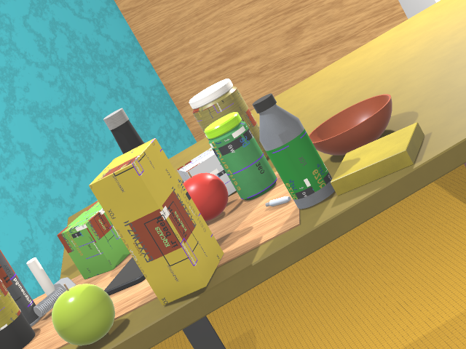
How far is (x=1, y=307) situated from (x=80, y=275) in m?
0.25

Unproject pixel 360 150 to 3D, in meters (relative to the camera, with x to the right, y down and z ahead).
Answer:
(0.175, -0.033, 1.445)

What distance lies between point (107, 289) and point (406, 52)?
2.641 feet

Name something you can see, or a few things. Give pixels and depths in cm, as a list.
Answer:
- plug (278,201): 148.3 cm
- bowl (349,120): 161.9 cm

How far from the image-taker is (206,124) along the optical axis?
5.826ft

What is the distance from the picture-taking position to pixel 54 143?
4.91 m

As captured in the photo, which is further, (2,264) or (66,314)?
(2,264)

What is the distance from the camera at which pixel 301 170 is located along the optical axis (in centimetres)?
138.6

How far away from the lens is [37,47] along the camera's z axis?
4991 mm

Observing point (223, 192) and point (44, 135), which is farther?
point (44, 135)

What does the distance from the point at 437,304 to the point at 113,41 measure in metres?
2.72

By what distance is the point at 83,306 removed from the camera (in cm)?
132.6

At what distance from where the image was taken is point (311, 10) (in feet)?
16.14

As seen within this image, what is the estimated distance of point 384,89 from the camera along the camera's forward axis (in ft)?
5.96

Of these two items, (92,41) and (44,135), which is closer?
(44,135)

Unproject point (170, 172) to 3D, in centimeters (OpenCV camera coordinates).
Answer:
(-8.1, -0.2, 136.9)

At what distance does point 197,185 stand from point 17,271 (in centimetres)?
312.3

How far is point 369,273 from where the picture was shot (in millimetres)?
3728
